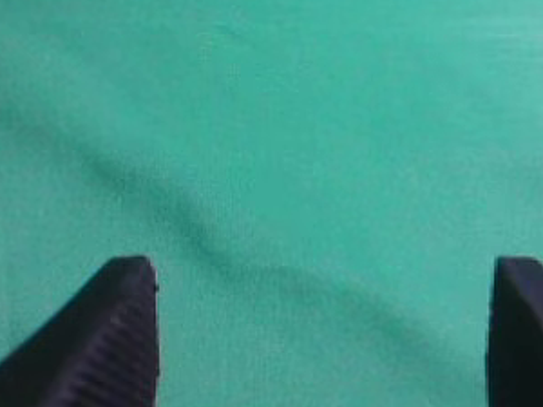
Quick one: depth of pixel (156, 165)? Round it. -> ~11 inches.
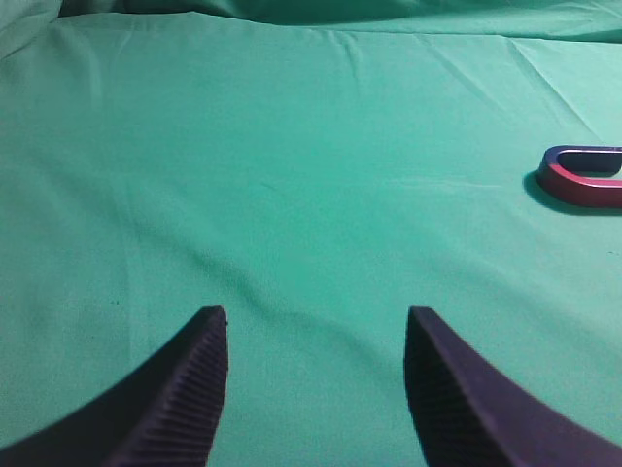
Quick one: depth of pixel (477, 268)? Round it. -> ~11 inches.
